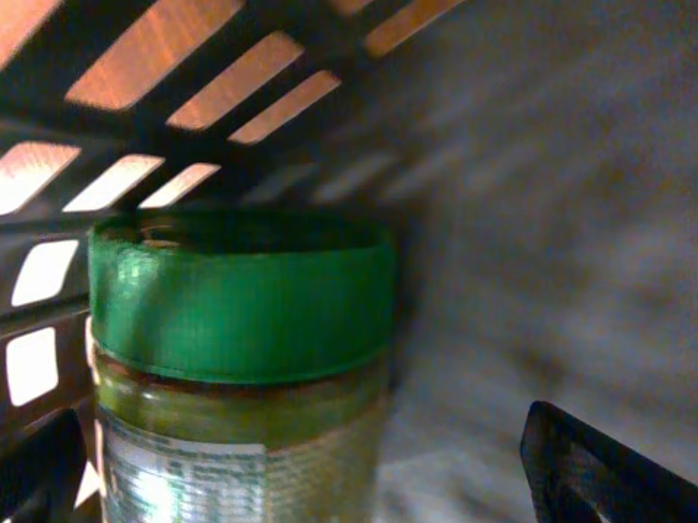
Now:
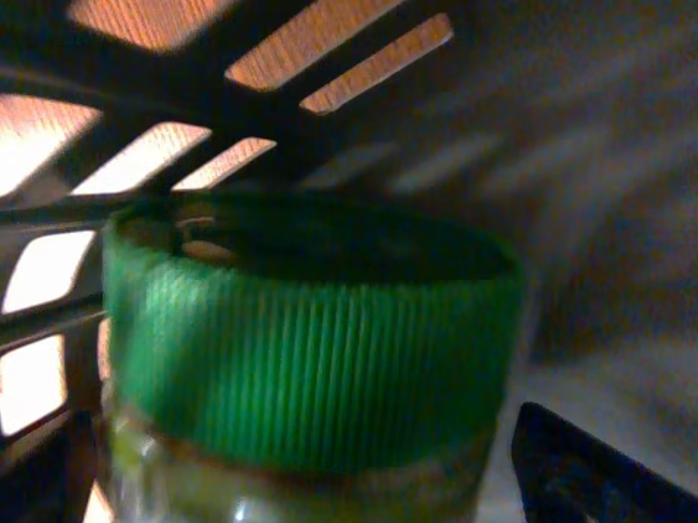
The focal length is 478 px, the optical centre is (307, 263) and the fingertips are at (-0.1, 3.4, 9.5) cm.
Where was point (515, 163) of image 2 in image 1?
[407, 174]
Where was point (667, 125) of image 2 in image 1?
[513, 139]
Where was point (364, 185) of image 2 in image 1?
[296, 198]
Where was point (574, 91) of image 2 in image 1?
[442, 118]
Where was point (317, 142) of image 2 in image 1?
[251, 166]
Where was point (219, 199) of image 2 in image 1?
[176, 214]
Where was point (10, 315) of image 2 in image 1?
[16, 309]
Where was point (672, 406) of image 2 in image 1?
[539, 356]
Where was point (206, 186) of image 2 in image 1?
[166, 205]
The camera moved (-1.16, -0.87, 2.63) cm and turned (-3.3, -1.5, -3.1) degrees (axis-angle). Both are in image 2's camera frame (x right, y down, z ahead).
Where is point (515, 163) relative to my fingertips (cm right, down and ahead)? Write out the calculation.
In image 1: (407, 174)
Lens distortion: small
With the camera's turn undone = (407, 174) rotated by (3.3, 1.5, 3.1) degrees = (427, 151)
Parallax in x = 427 − 515 = -88 px
Pixels from centre = 427 − 307 = 120 px
Depth = (focal length × move right − pixels from centre × move ahead) / parallax = (478 × (-1.16) − 120 × 2.63) / (-88) = (-554.48 − 315.6) / (-88) = -870.08 / (-88) = 9.9 cm
Right of the camera = (x − centre x) × depth / focal length = (515 − 307) × 9.9 / 478 = 4.3 cm
Down from the camera = (y − centre y) × depth / focal length = (163 − 263) × 9.9 / 478 = -2.1 cm
Offset = (right, down, depth) − fingertips = (4.3, -2.1, 9.9) − (-0.1, 3.4, 9.5) = (4.4, -5.5, 0.4) cm
Between the fingers? no
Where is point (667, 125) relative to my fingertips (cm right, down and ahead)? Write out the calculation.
In image 1: (513, 139)
Lens distortion: small
With the camera's turn undone = (513, 139) rotated by (3.3, 1.5, 3.1) degrees = (539, 120)
Parallax in x = 539 − 667 = -128 px
Pixels from centre = 539 − 307 = 232 px
Depth = (focal length × move right − pixels from centre × move ahead) / parallax = (478 × (-1.16) − 232 × 2.63) / (-128) = (-554.48 − 610.16) / (-128) = -1164.64 / (-128) = 9.1 cm
Right of the camera = (x − centre x) × depth / focal length = (667 − 307) × 9.1 / 478 = 6.9 cm
Down from the camera = (y − centre y) × depth / focal length = (125 − 263) × 9.1 / 478 = -2.6 cm
Offset = (right, down, depth) − fingertips = (6.9, -2.6, 9.1) − (-0.1, 3.4, 9.5) = (7.0, -6.0, -0.4) cm
Between the fingers? no
